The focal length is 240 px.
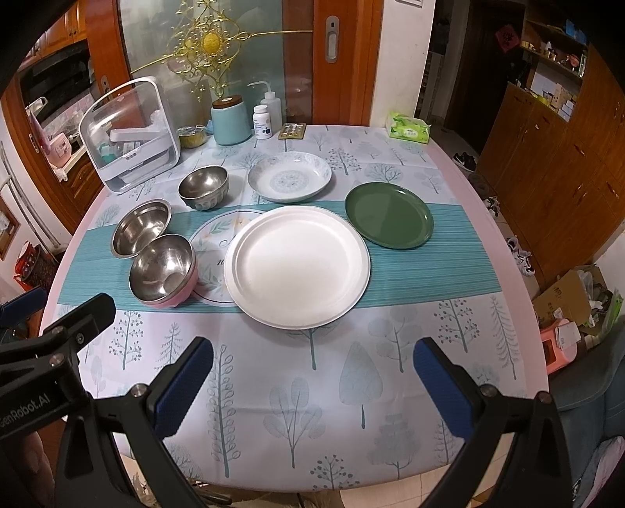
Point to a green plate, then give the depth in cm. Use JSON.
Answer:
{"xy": [389, 215], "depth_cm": 44.0}

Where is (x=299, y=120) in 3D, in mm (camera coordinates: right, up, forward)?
(-47, 503, 699)

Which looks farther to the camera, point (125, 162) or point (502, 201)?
point (502, 201)

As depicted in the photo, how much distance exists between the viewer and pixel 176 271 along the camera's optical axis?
0.345m

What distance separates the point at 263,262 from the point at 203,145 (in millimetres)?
512

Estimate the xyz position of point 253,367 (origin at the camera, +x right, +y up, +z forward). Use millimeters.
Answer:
(-81, -132, 295)

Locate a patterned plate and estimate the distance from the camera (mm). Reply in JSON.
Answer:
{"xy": [289, 176], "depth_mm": 506}

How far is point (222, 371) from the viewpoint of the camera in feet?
0.949

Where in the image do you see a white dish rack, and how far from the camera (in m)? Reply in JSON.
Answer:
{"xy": [129, 135], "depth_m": 0.402}

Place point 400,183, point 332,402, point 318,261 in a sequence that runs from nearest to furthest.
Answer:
point 332,402 < point 318,261 < point 400,183

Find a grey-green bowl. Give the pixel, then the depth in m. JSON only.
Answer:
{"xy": [203, 186], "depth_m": 0.450}

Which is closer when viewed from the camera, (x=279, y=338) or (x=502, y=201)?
(x=279, y=338)

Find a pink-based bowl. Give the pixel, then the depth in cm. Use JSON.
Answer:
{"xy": [163, 269], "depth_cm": 33.5}

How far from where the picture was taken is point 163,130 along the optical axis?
18.03 inches

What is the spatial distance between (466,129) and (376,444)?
3.357 meters

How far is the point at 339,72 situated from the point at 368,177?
0.382m

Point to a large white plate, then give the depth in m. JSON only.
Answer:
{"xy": [296, 265], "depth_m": 0.383}

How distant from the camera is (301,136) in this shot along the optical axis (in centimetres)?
61.6

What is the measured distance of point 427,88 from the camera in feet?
7.070

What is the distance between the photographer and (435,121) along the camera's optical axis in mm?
2527

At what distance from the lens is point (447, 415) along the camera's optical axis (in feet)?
0.231

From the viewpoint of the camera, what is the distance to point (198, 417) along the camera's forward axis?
0.251 meters

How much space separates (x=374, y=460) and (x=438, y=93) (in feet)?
11.748
